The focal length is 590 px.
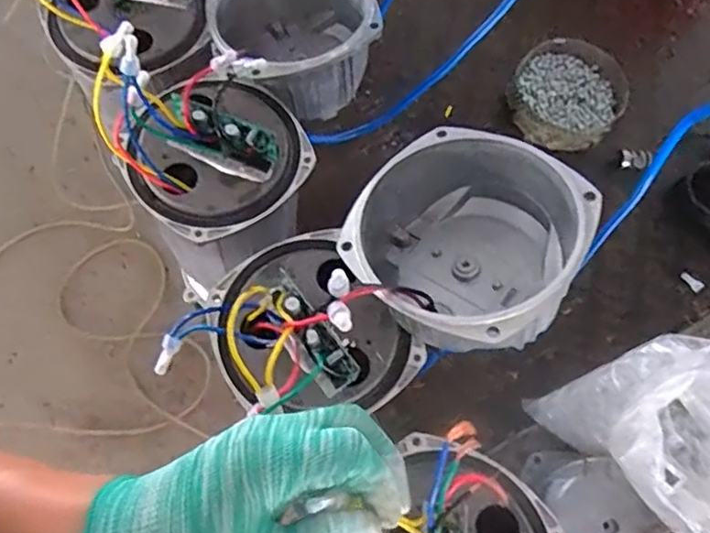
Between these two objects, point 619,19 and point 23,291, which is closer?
point 619,19

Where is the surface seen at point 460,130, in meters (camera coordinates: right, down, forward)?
(0.069, -0.089, 0.386)

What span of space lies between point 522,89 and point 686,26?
0.293m

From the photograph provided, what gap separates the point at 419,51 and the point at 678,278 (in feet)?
1.387

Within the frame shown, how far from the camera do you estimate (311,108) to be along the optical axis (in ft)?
1.641

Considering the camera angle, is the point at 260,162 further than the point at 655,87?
No

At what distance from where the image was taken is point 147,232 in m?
1.531

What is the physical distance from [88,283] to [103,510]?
52.96 inches

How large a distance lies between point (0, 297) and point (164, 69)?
1316 mm

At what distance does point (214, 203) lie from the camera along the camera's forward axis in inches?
16.67

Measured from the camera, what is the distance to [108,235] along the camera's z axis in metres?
1.542

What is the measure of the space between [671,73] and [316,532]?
0.795 metres

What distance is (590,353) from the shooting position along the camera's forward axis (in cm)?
65.5

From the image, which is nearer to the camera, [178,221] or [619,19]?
[178,221]

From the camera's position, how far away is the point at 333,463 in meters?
0.273

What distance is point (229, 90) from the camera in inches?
17.77

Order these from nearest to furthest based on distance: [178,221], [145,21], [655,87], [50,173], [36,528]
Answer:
[36,528], [178,221], [145,21], [655,87], [50,173]

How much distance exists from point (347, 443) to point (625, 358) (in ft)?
1.346

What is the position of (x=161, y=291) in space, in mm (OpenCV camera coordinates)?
(-493, 64, 1476)

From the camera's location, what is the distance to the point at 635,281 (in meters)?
0.686

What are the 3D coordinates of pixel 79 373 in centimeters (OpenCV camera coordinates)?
(-68.6, 26.5, 143.6)

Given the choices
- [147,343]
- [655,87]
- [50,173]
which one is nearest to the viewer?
[655,87]

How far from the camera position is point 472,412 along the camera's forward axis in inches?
23.75
